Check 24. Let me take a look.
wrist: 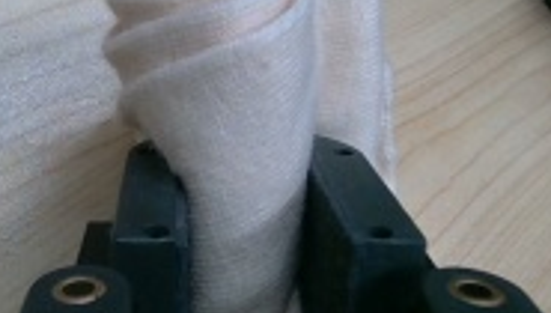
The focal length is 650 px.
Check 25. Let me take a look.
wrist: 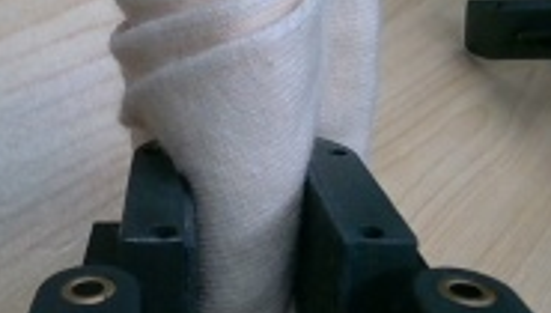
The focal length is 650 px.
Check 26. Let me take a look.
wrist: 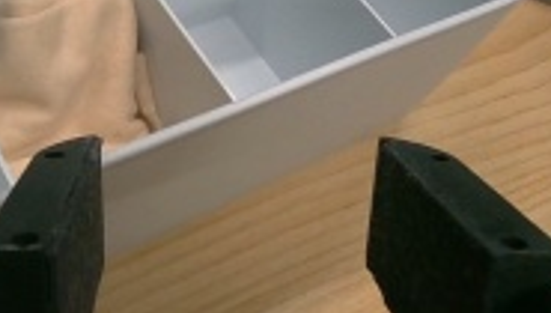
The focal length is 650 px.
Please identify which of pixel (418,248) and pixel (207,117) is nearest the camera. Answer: Pixel (418,248)
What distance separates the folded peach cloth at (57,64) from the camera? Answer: ~16.5 centimeters
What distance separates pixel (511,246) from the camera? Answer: ~7.7 centimeters
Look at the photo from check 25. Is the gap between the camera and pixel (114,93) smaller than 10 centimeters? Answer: No
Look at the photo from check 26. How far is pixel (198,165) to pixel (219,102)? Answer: ~2.4 centimeters
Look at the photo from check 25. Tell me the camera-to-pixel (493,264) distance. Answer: ~21.8 centimeters
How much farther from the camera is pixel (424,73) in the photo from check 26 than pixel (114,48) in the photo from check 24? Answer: 12.7 centimeters
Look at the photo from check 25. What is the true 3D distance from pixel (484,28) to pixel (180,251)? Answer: ~20.3 centimeters
